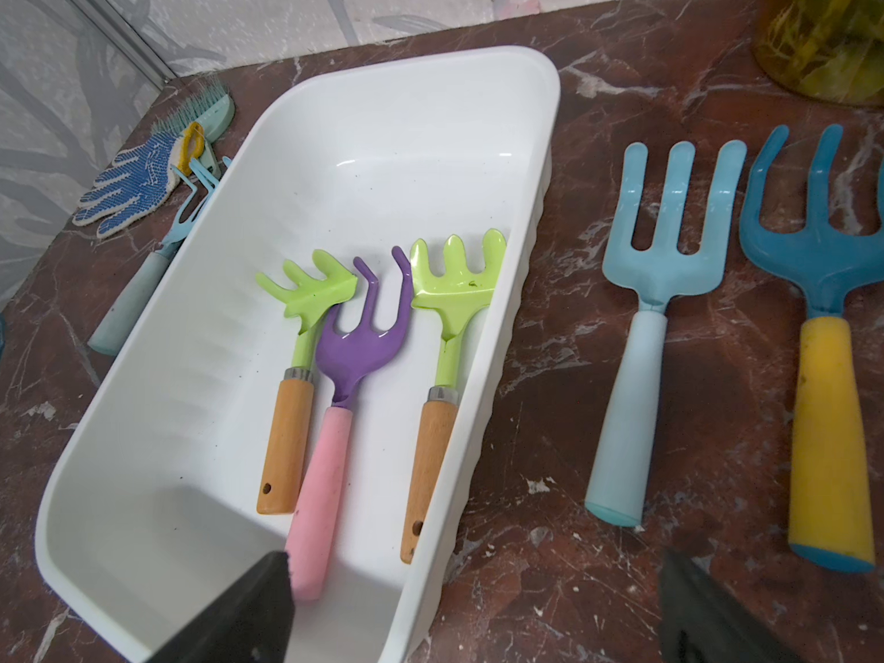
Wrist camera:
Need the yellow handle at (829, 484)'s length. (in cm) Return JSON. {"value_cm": 10}
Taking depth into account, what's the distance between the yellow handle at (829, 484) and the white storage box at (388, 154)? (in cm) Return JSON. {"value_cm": 36}
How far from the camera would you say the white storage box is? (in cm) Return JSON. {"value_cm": 34}
